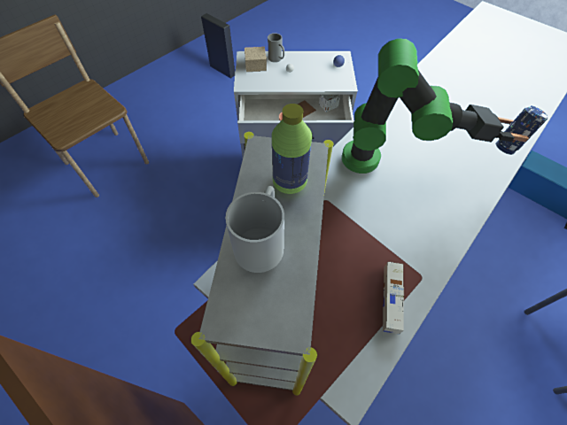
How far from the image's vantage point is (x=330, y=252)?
1.066 m

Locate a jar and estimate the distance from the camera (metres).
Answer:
[523,128], 1.020 metres

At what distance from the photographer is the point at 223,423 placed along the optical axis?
5.416ft

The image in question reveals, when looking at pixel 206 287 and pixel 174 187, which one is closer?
pixel 206 287

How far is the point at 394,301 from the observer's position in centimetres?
94.9

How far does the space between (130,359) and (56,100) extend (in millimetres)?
1523

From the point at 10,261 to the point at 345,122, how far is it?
2.007 m

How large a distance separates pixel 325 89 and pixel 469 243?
0.974m

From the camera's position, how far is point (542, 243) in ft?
7.073

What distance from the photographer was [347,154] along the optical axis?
4.011ft

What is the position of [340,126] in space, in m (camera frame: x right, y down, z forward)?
(0.258, -0.389, 1.630)

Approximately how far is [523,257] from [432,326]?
734 millimetres

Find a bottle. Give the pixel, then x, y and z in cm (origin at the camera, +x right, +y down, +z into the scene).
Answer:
[291, 150], at (1.1, -9.2, 53.8)

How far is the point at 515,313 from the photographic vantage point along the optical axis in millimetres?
1932

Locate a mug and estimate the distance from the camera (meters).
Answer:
[256, 225], 0.583 meters

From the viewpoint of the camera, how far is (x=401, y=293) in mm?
961

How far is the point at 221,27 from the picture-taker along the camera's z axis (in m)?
2.574

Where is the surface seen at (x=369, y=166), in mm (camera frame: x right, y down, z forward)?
(286, -151, 1197)

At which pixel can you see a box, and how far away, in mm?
[393,298], 953 mm

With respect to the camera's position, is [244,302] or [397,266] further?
[397,266]
